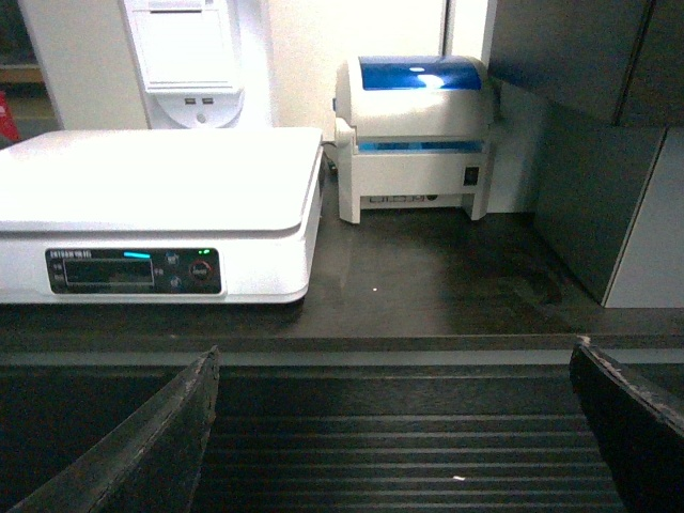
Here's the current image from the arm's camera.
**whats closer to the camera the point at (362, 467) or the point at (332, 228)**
point at (362, 467)

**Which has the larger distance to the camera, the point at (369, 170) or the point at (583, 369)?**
point at (369, 170)

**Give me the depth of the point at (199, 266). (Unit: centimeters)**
32.2

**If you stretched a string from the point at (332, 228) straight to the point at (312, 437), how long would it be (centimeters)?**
23.3

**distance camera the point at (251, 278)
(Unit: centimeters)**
33.0

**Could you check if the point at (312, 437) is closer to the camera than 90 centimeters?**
Yes

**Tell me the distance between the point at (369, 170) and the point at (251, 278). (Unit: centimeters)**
20.8

